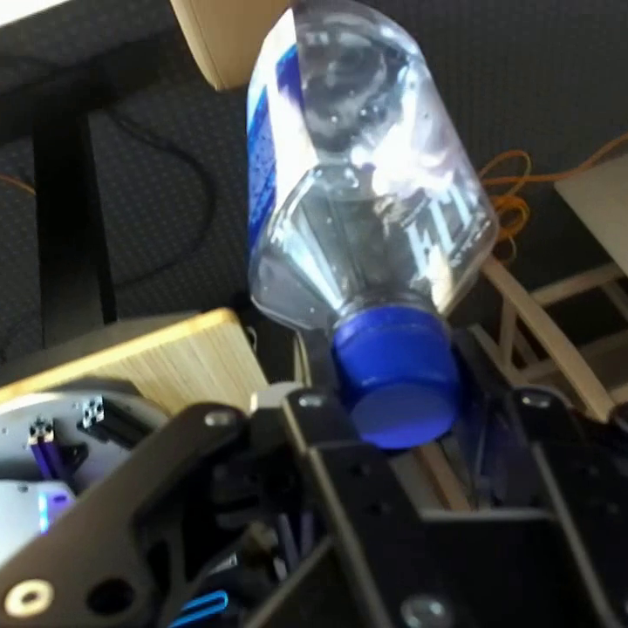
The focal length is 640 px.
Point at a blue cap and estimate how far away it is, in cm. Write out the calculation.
Location: (396, 379)
Edge pixels: (383, 306), (416, 445)
Size in pixels = √((416 − 383)² + (445 − 306)²) = 143 px
Actual size ≈ 3.5 cm
Depth = focal length × actual size / size in pixels = 640 × 3.5 / 143 = 15.7 cm
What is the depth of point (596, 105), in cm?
159.7
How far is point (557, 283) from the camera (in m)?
1.728
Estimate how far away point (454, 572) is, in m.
0.080
